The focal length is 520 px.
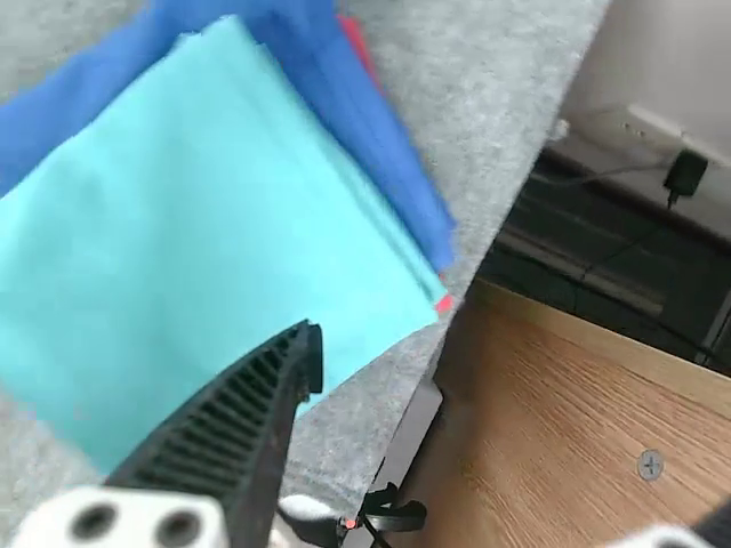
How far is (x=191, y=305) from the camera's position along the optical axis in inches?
9.19

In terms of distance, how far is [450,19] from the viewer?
24.7cm

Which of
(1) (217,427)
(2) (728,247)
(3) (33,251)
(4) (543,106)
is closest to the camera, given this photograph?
(1) (217,427)

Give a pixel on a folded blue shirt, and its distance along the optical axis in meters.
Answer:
(343, 103), 0.238 meters

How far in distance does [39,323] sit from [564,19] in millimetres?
273

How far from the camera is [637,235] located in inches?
35.58

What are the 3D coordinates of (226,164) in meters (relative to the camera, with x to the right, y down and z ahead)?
(-0.057, -0.044, 0.223)

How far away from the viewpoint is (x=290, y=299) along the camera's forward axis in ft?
0.785

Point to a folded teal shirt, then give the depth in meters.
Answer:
(195,250), 0.229 meters

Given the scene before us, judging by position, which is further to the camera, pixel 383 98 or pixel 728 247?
pixel 728 247

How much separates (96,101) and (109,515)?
212mm

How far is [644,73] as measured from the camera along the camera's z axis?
1.653 feet

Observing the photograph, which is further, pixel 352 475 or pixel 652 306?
pixel 652 306

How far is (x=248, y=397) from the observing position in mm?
103

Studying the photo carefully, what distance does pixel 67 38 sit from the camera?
234 millimetres

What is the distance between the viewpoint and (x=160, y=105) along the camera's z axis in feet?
0.692

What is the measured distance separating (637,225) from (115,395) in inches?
35.49

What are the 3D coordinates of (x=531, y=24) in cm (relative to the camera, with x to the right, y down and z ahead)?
(8.3, -11.6, 25.0)

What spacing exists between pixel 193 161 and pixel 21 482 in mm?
188
